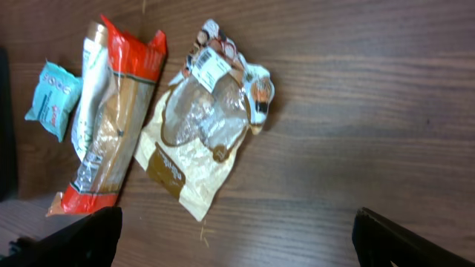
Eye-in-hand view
**Question:** If the camera were centred on the orange-ended spaghetti pack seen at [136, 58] and should pan to centre the teal packet seen at [58, 89], which pan direction would be an error, left or right?
**Answer:** right

**Question:** Counting objects from the left edge of the photo, would the teal packet seen at [58, 89] be counted before the orange-ended spaghetti pack?
**Answer:** yes

